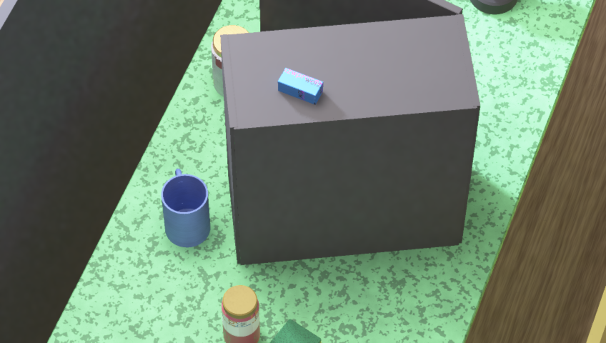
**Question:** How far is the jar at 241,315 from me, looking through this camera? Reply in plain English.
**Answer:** Looks like 3.23 metres.

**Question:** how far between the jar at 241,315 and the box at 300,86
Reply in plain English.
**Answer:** I'd say 0.41 metres.

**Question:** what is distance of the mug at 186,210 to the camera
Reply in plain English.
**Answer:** 3.49 metres, roughly.

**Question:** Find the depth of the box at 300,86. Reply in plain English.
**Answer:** Close to 3.08 metres.

